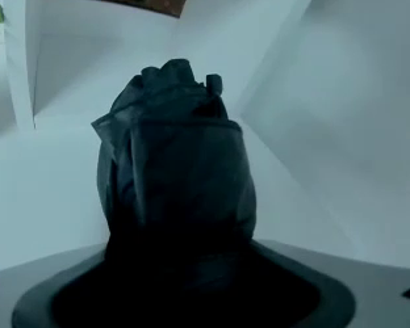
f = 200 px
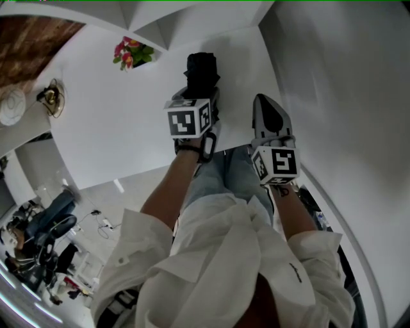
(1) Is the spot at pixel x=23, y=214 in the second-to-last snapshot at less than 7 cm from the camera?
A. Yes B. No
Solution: B. No
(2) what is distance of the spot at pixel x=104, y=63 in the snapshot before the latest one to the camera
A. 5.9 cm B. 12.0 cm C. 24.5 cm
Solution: C. 24.5 cm
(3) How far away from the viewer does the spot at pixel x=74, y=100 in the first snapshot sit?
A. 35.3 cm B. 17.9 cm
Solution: B. 17.9 cm
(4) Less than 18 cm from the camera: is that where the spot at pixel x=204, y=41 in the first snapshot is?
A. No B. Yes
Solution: A. No
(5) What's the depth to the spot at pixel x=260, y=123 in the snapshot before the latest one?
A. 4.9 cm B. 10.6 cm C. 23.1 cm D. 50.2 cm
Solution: D. 50.2 cm
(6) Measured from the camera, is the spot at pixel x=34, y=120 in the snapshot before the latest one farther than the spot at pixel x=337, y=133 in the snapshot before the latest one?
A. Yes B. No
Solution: B. No
